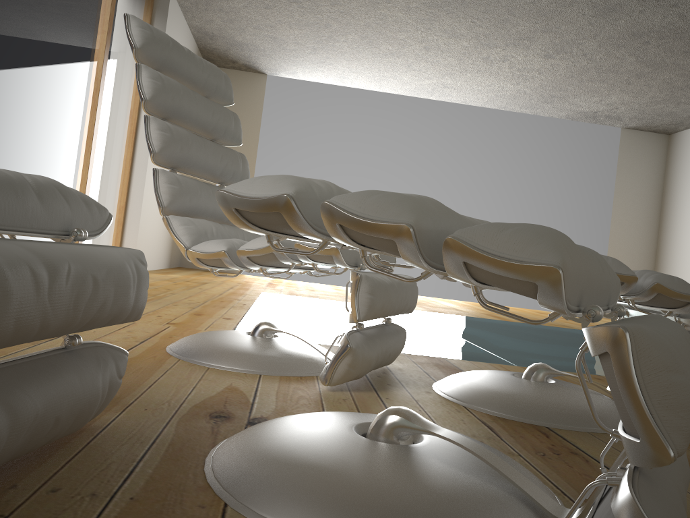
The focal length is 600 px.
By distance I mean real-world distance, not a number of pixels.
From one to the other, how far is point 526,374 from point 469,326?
7.27 ft

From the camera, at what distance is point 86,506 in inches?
27.8

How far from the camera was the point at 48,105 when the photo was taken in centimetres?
335

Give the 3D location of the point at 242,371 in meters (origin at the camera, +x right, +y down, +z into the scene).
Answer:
(-0.27, 0.34, 1.57)

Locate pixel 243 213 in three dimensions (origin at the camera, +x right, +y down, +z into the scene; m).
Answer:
(-0.13, -0.04, 0.79)

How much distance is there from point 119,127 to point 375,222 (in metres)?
4.48

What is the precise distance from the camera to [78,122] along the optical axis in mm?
3819

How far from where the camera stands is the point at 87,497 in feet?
2.39

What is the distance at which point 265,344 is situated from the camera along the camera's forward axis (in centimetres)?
171

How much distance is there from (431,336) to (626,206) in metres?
5.72

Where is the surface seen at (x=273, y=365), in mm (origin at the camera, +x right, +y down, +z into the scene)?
(-193, 334, 1607)

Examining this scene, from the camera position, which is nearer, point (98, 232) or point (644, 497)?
point (644, 497)

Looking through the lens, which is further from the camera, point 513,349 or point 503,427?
point 513,349

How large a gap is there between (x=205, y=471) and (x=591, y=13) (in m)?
4.78

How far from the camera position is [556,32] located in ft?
16.5

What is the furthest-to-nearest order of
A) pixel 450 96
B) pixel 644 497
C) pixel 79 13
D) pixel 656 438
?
1. pixel 450 96
2. pixel 79 13
3. pixel 644 497
4. pixel 656 438

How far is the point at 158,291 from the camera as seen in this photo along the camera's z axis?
3583 millimetres

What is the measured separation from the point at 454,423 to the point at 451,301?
585cm

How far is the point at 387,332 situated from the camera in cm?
178

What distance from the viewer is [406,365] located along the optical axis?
78.9 inches

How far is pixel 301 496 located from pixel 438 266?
0.33 meters

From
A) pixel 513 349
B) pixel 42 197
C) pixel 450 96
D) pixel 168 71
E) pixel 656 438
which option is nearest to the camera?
pixel 656 438

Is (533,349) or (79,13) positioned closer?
(533,349)
